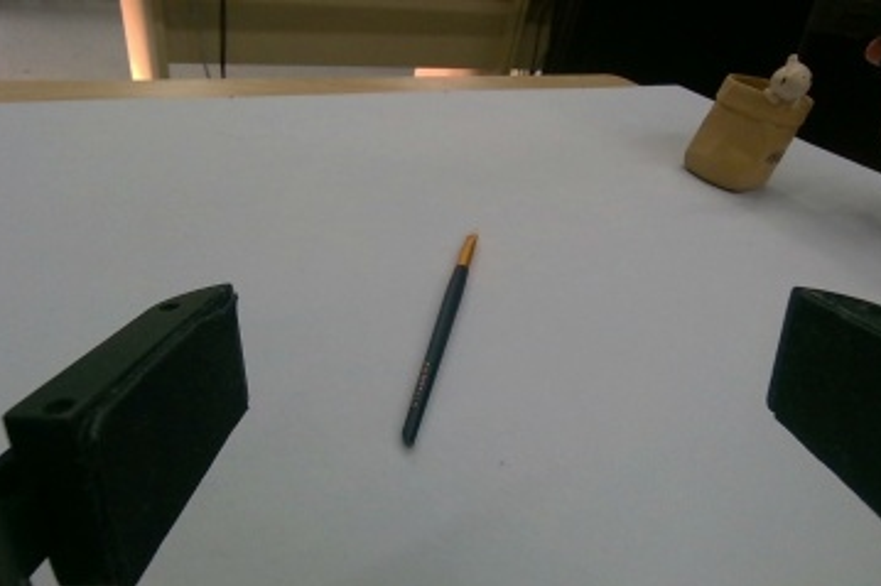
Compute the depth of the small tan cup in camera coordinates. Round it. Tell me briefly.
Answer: The small tan cup is at a depth of 16 inches.
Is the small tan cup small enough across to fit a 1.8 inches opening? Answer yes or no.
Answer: no
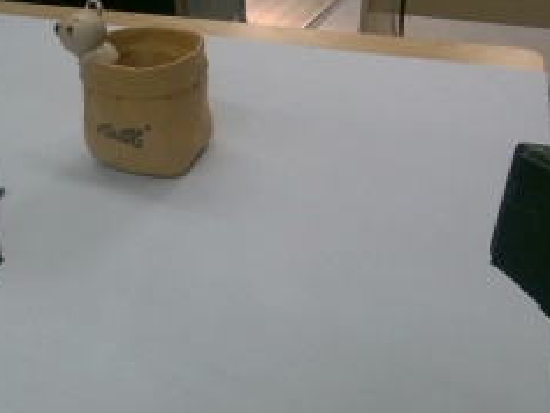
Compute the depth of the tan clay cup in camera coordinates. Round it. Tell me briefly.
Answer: The tan clay cup is at a depth of 12 inches.
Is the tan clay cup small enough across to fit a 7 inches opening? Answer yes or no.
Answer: yes
